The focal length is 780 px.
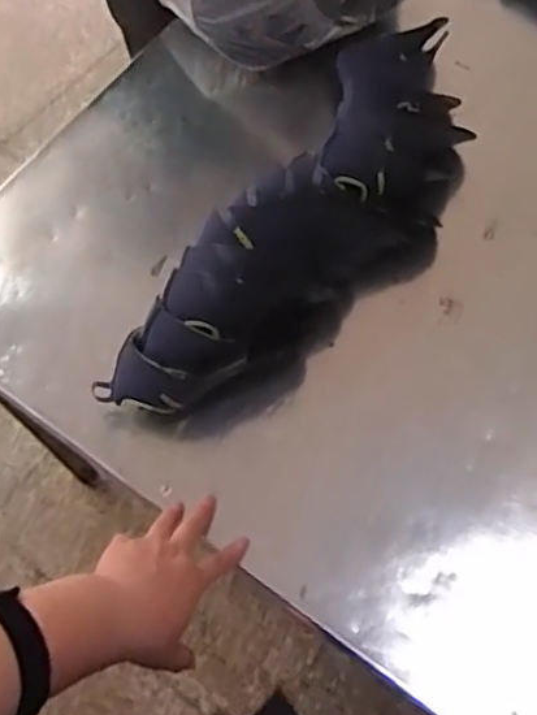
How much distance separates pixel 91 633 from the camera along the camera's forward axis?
1.798ft

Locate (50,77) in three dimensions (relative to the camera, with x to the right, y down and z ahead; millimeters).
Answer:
(-546, -697, 1879)

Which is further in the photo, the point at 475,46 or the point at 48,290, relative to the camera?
the point at 475,46

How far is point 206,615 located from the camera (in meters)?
1.424

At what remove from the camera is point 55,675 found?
20.25 inches

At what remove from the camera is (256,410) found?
31.09 inches

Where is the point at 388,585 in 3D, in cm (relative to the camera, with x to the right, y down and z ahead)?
(10.5, 19.3, 71.0)

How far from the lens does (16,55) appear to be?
191.6 centimetres

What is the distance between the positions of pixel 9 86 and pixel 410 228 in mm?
1434

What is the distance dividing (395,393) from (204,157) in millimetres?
364

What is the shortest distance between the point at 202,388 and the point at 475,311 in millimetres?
289

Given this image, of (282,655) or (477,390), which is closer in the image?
(477,390)

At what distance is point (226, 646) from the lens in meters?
1.413

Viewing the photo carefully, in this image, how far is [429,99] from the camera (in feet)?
2.684

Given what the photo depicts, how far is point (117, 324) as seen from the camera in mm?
820

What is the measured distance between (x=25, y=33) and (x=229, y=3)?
4.384ft

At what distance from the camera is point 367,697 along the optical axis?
53.46 inches

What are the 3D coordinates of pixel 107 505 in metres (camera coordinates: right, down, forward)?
(-0.291, 0.259, 1.492)

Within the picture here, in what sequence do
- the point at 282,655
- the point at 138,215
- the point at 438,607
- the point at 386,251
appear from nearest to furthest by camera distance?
the point at 438,607 → the point at 386,251 → the point at 138,215 → the point at 282,655

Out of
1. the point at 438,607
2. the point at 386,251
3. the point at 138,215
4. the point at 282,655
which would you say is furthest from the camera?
the point at 282,655

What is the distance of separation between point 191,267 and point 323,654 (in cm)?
88.9

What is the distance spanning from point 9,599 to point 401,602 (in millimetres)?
335
